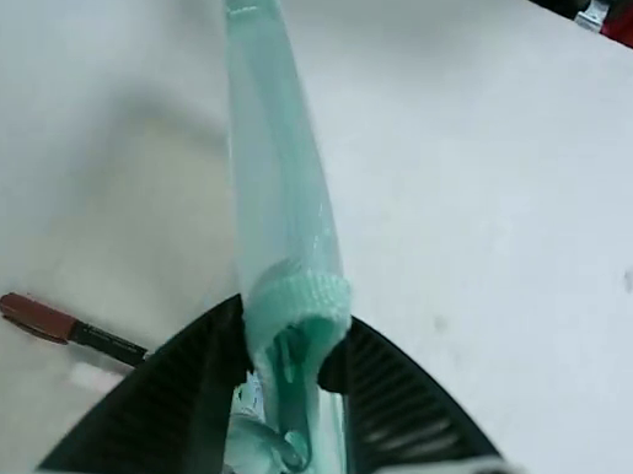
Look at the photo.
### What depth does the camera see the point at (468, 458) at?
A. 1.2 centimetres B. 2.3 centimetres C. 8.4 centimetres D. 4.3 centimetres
C

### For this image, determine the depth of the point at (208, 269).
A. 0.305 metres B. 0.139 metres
A

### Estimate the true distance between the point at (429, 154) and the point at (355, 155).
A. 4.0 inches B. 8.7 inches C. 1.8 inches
C

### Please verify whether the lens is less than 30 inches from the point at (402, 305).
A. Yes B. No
A

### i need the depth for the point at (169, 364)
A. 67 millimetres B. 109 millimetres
B

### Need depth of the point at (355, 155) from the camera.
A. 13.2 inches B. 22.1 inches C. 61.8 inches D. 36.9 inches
A

